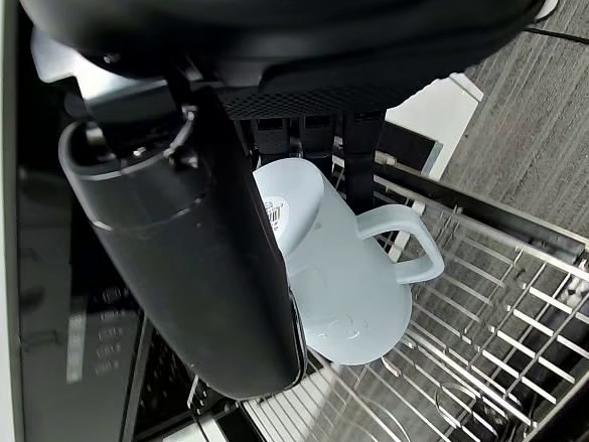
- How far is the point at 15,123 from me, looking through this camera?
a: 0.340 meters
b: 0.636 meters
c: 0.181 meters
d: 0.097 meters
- c: 0.181 meters
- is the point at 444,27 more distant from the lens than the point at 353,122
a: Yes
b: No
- b: No
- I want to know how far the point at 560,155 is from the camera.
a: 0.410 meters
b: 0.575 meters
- b: 0.575 meters
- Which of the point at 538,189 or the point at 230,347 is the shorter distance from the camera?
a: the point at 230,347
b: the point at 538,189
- a: the point at 230,347
